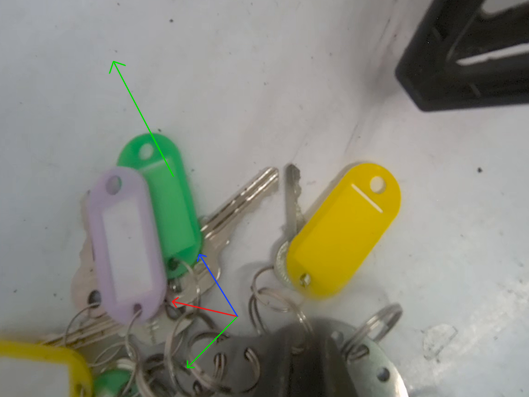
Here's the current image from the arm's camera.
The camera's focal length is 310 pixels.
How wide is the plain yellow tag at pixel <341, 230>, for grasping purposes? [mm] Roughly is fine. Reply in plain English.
From the image, the width of the plain yellow tag at pixel <341, 230> is estimated at 22 mm.
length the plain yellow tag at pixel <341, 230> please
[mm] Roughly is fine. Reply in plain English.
A ruler laid along the plain yellow tag at pixel <341, 230> would read about 48 mm.
